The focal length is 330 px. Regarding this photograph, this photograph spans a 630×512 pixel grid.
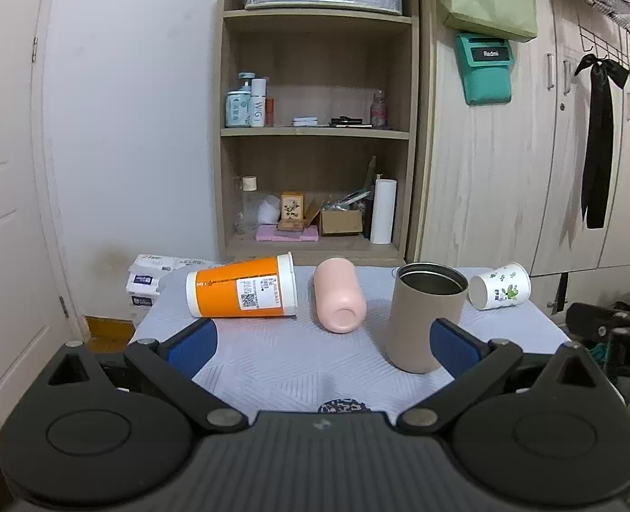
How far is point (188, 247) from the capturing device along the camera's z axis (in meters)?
1.226

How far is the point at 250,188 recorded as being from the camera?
0.926 metres

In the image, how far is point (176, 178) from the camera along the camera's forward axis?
1.121m

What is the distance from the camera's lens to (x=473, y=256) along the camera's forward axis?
0.825 metres

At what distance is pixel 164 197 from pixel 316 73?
70.3 cm

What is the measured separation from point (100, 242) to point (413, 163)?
123.4 cm

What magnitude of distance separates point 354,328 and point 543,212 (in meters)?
0.740

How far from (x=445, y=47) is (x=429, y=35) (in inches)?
1.88

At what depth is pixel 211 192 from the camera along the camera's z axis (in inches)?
45.13

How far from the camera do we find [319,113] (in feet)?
3.229

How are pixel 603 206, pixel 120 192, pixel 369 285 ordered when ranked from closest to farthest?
1. pixel 369 285
2. pixel 603 206
3. pixel 120 192

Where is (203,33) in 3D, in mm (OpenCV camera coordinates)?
(-395, -771, 925)

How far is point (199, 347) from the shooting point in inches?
4.96

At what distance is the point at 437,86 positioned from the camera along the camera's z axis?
65.5 cm

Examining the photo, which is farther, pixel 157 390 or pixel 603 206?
pixel 603 206

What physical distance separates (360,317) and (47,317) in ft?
4.465

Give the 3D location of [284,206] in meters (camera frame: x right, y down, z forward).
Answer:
(-0.094, -0.150, 1.008)

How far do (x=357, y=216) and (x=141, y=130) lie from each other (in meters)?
0.843

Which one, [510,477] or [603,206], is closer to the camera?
[510,477]

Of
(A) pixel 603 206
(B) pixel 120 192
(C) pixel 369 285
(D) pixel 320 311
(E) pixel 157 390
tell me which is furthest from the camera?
(B) pixel 120 192

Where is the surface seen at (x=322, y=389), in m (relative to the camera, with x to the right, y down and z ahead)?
(0.007, 0.135, 0.319)

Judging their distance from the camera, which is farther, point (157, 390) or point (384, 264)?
point (384, 264)

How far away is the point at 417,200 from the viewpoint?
79.9 centimetres
